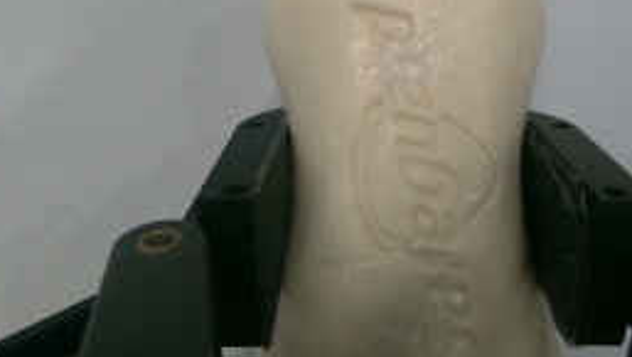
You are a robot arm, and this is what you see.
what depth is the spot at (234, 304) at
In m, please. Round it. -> Depth: 0.08 m.
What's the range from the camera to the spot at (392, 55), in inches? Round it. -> 3 in.
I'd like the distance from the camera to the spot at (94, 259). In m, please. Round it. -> The spot at (94, 259) sits about 0.12 m away.
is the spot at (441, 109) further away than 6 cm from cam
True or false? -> true
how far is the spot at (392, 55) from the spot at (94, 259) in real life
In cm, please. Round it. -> roughly 8 cm
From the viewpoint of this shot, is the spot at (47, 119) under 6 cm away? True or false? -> false
